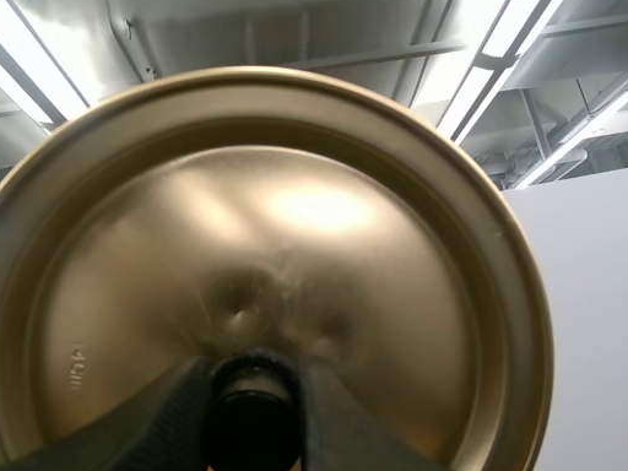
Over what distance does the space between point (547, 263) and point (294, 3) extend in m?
1.82

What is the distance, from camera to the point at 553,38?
254.0 centimetres

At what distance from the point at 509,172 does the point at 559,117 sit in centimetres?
70.8

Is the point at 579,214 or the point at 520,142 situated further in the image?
the point at 520,142

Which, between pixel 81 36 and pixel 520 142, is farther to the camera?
pixel 520 142

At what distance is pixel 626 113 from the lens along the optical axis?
389.1cm

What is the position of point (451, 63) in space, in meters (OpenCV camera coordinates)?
(0.714, -0.892, 2.515)

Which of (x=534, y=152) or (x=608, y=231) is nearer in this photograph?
(x=608, y=231)

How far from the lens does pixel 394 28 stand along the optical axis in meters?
2.20

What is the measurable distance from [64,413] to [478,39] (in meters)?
2.60

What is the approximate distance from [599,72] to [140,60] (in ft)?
8.65

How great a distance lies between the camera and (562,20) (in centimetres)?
243.0

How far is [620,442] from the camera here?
0.39m

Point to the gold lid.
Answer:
(243, 283)

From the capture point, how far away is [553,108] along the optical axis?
4076 millimetres

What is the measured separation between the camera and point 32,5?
1750 millimetres

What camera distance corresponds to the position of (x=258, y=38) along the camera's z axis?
210.4 cm

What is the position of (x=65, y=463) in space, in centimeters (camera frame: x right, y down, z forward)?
(-3.6, 3.3, 6.6)
